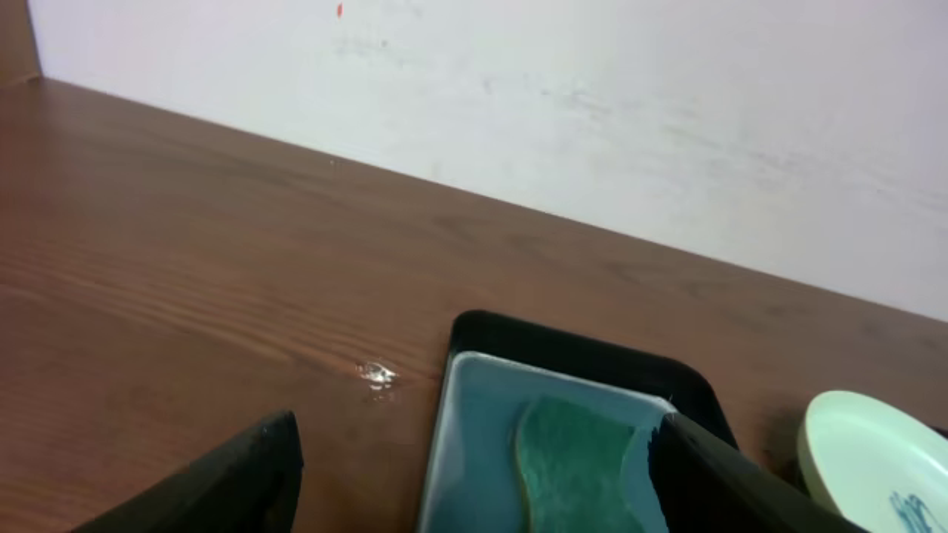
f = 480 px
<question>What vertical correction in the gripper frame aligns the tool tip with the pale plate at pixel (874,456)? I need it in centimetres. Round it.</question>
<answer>Down by 20 cm</answer>
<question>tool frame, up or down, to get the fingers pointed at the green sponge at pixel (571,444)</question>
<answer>Down</answer>
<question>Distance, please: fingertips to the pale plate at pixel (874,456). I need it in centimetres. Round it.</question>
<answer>40 cm</answer>
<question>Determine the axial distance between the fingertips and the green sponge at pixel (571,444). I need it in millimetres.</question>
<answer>135 mm</answer>
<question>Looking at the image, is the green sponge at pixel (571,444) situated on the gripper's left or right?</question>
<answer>Right</answer>
